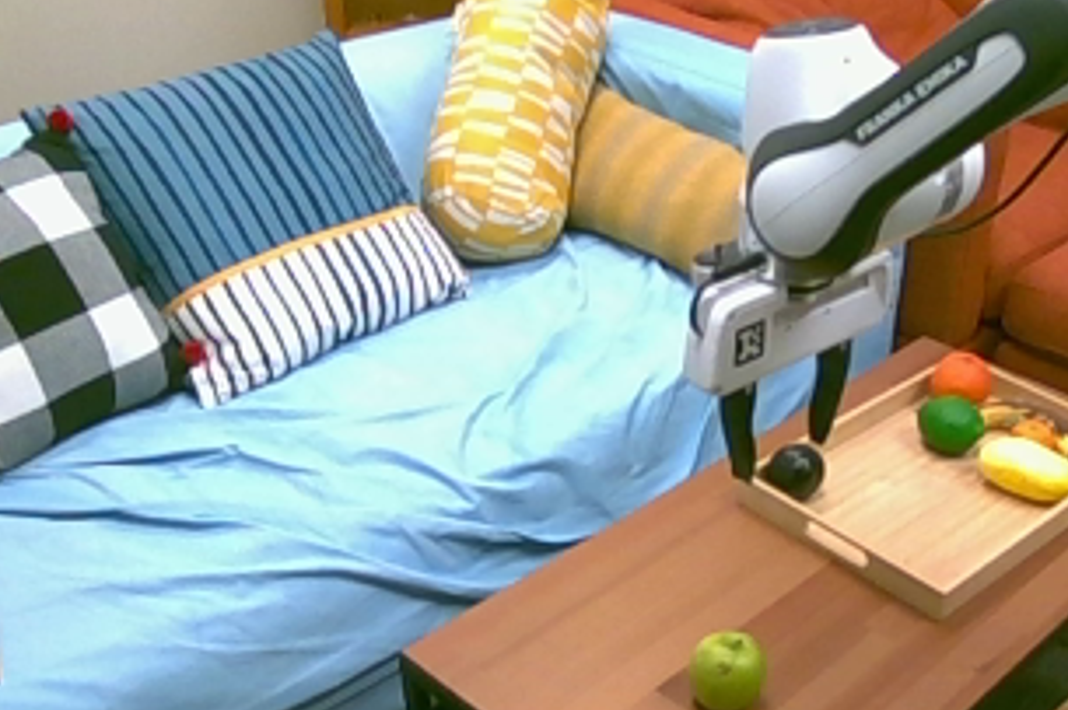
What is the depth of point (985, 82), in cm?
77.1
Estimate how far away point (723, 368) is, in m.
1.017
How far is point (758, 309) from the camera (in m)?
1.017
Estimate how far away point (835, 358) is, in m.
1.119
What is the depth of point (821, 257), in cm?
87.2
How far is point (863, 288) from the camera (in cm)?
109.5
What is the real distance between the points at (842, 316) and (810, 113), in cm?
19.1
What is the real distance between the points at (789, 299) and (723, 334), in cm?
6.9
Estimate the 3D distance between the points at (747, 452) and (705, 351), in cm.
11.5
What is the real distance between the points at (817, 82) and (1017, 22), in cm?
20.8
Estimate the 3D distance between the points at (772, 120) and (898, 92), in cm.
16.8
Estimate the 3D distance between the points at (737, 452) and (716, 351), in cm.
12.5
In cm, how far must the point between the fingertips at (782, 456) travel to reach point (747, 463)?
5.2
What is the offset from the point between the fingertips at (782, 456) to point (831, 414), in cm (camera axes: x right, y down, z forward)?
4.1, -3.5, 0.3
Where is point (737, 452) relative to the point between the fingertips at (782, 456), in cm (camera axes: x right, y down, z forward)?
-3.9, -0.2, -3.8
